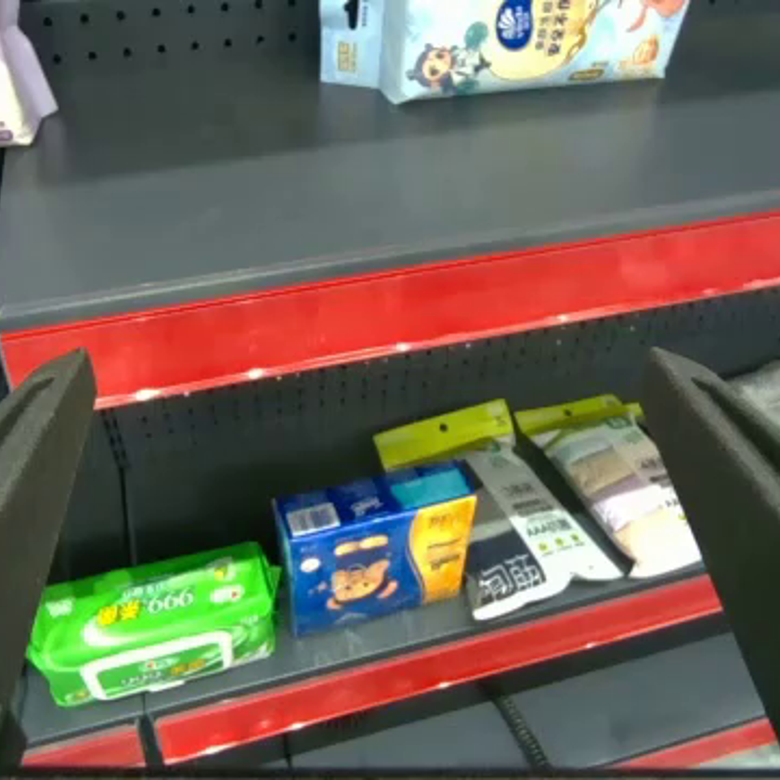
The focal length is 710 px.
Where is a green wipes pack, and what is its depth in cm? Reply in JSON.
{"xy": [148, 627], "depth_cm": 54.4}
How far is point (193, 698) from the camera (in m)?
0.59
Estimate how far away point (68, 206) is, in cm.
37.5
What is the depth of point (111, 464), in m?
0.80
